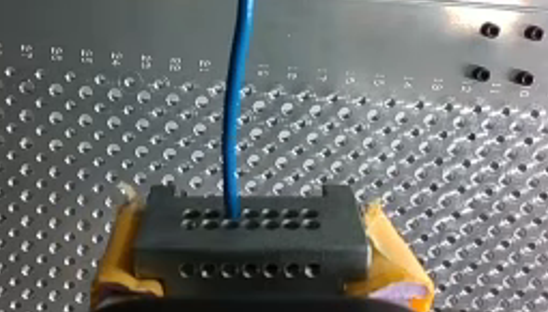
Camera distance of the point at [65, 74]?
43.2 cm
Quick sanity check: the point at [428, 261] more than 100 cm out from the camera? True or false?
false
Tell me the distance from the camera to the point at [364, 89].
44.7 cm
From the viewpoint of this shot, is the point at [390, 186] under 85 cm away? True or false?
true
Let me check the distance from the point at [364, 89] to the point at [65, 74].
20.4 cm
